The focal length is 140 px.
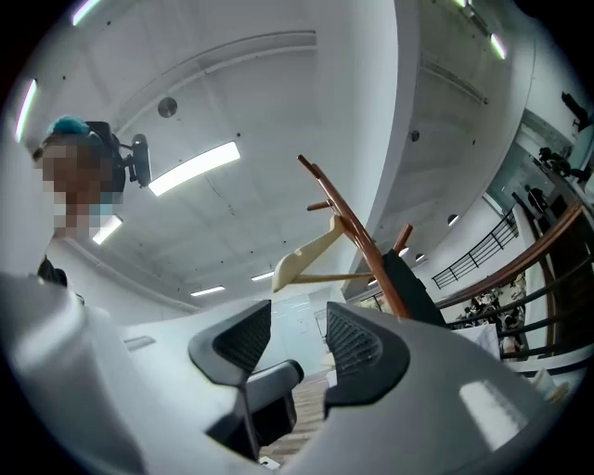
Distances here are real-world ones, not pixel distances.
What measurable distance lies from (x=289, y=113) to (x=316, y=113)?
0.408m

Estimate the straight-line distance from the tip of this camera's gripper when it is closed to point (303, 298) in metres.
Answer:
4.526

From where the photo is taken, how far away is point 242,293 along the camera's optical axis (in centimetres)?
449.3

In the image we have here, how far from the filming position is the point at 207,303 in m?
4.256

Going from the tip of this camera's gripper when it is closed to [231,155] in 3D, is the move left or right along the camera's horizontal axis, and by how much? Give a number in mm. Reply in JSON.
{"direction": "left", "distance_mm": 672}

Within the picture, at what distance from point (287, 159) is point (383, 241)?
14.348 ft

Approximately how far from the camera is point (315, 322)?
144.74 inches

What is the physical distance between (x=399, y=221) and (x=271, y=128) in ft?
14.719

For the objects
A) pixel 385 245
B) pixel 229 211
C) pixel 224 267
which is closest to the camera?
pixel 229 211

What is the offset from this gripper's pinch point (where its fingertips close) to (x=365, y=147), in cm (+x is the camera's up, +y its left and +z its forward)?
(91.7, -65.9, 107.8)

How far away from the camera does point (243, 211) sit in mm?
2795

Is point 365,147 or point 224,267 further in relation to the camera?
point 224,267

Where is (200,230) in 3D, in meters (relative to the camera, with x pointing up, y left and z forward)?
(0.079, 2.277, 2.848)

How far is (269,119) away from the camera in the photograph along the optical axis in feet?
5.272

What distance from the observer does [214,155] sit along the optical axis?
1157 mm

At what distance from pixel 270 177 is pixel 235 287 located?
4027 millimetres

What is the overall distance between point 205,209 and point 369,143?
291.0cm

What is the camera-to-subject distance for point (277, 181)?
2.467m

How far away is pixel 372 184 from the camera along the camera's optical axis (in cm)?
130.6

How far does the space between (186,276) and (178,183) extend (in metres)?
4.327

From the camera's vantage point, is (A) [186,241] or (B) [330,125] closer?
(B) [330,125]

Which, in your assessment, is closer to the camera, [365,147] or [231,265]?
[365,147]

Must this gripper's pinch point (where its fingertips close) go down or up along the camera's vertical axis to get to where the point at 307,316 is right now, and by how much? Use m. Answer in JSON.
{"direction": "down", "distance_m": 2.412}

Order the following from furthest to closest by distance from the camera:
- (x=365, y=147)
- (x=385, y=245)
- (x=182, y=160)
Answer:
(x=385, y=245), (x=182, y=160), (x=365, y=147)

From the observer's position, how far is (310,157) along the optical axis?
7.273 ft

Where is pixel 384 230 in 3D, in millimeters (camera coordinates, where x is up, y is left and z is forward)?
(112, -2796, 4179)

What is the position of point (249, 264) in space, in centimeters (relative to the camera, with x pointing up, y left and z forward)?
(-101.0, 163.8, 436.0)
